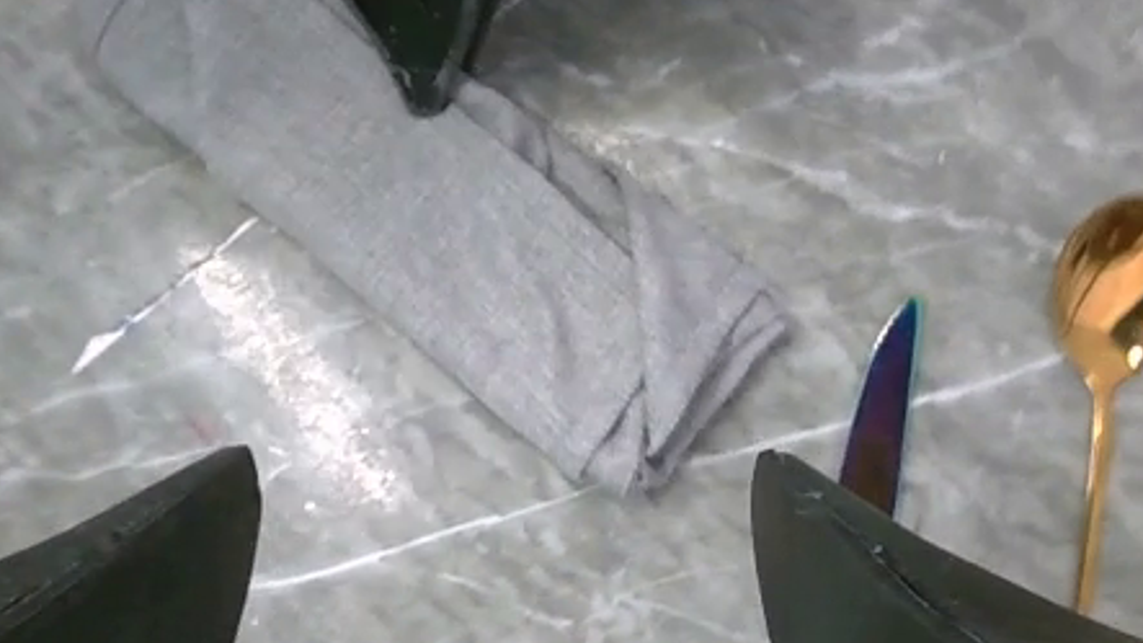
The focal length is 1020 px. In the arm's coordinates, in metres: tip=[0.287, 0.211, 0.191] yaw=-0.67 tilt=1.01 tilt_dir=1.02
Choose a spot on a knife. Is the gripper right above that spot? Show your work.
Knife: pixel (873, 448)
Where the gripper would land: (629, 477)
Error right in the image: about 0.075 m
Error up in the image: about 0.008 m
Image right, in the arm's axes = (cos(yaw), sin(yaw)) = (cos(-0.67), sin(-0.67)) = (0.784, -0.621)
Image up, in the arm's axes = (-sin(yaw), cos(yaw)) = (0.621, 0.784)
Move = error right * image right + error up * image up = 0.075 * (0.784, -0.621) + 0.008 * (0.621, 0.784) = (0.064, -0.040) m
Target = tip + move = (0.287, 0.211) + (0.064, -0.040) = (0.351, 0.171) m
Length of the move = sqrt(0.064^2 + (-0.040)^2) = 0.075 m
Lined up (within 0.02 m)? 0.075 >= 0.02, so no
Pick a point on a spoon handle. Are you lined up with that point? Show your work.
Spoon handle: pixel (1103, 393)
Where the gripper would land: (629, 477)
Error right in the image: about 0.142 m
Error up in the image: about 0.024 m
Image right, in the arm's axes = (cos(yaw), sin(yaw)) = (cos(-0.67), sin(-0.67)) = (0.784, -0.621)
Image up, in the arm's axes = (-sin(yaw), cos(yaw)) = (0.621, 0.784)
Move = error right * image right + error up * image up = 0.142 * (0.784, -0.621) + 0.024 * (0.621, 0.784) = (0.126, -0.069) m
Target = tip + move = (0.287, 0.211) + (0.126, -0.069) = (0.413, 0.142) m
Length of the move = sqrt(0.126^2 + (-0.069)^2) = 0.144 m
Lined up (within 0.02 m)? 0.144 >= 0.02, so no
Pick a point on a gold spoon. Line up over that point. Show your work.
Gold spoon: pixel (1131, 264)
Where the gripper would land: (629, 477)
Error right in the image: about 0.146 m
Error up in the image: about 0.060 m
Image right, in the arm's axes = (cos(yaw), sin(yaw)) = (cos(-0.67), sin(-0.67)) = (0.784, -0.621)
Image up, in the arm's axes = (-sin(yaw), cos(yaw)) = (0.621, 0.784)
Move = error right * image right + error up * image up = 0.146 * (0.784, -0.621) + 0.060 * (0.621, 0.784) = (0.152, -0.044) m
Target = tip + move = (0.287, 0.211) + (0.152, -0.044) = (0.439, 0.167) m
Length of the move = sqrt(0.152^2 + (-0.044)^2) = 0.158 m
Lined up before moving (within 0.02 m)? 0.158 >= 0.02, so no
